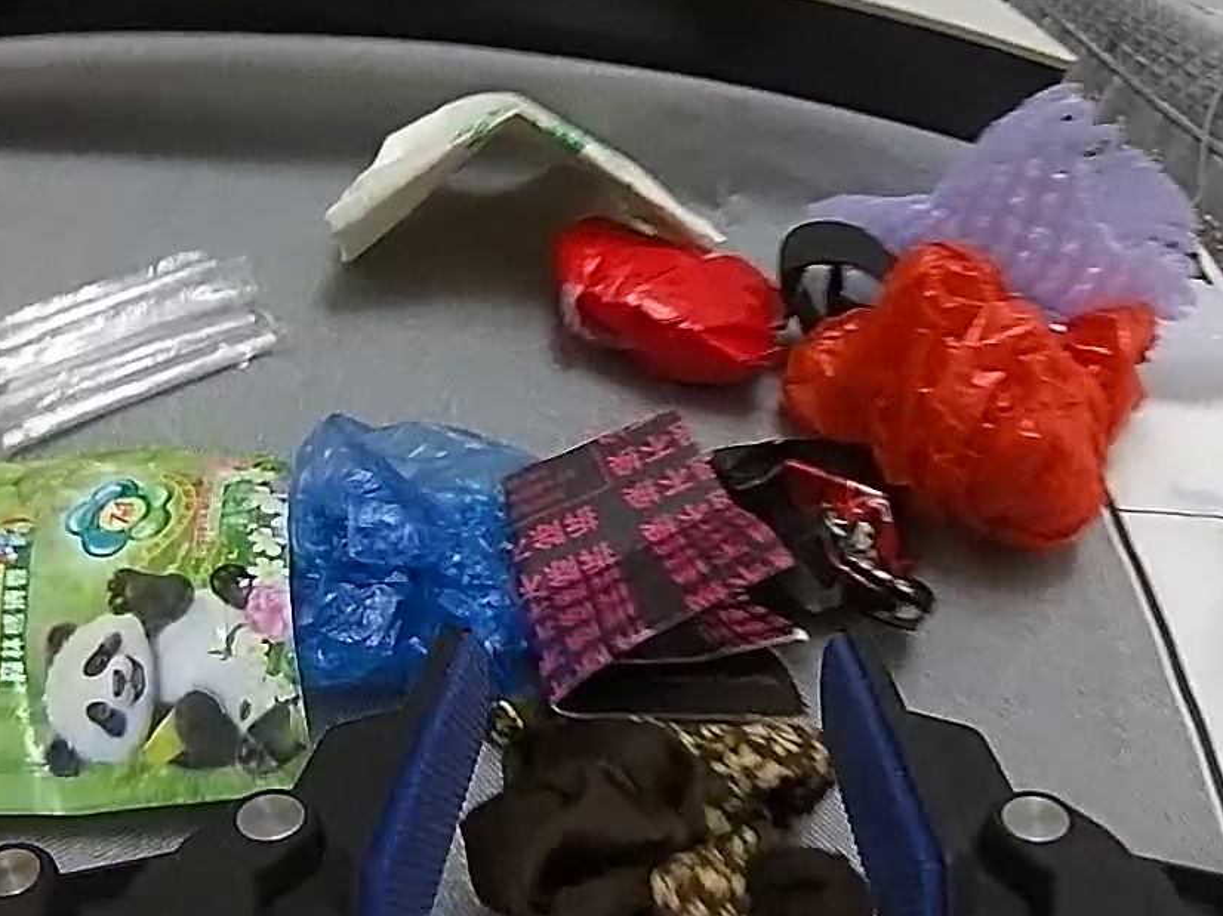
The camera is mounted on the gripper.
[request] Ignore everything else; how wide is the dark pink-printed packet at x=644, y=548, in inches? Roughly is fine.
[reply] 2 in
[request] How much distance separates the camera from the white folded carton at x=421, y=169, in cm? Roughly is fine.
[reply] 26 cm
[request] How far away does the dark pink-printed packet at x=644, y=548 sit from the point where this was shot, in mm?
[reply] 184 mm
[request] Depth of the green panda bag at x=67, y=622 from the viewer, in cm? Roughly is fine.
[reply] 15 cm
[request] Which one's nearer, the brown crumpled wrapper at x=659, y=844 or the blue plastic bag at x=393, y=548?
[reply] the brown crumpled wrapper
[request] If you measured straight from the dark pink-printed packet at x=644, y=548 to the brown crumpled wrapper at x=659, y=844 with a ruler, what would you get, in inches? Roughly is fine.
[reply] 3 in
